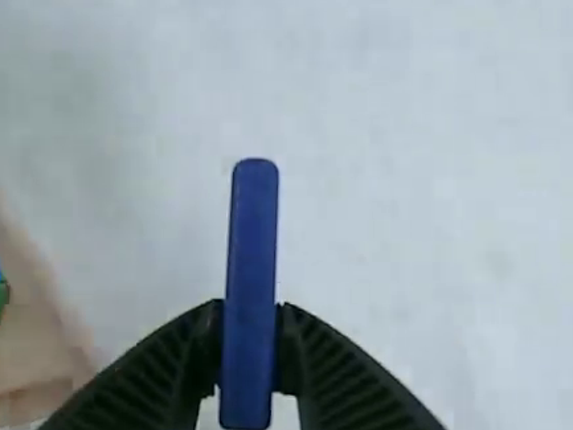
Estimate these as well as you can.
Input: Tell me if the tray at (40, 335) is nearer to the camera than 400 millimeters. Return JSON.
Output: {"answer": true}
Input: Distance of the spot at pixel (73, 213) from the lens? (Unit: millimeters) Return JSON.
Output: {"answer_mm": 191}
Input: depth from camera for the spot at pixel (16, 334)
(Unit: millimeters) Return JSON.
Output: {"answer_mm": 210}
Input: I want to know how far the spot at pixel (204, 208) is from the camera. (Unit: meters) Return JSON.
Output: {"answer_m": 0.188}
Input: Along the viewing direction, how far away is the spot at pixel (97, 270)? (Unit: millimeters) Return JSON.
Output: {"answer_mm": 201}
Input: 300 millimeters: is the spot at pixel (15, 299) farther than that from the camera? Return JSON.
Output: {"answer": false}
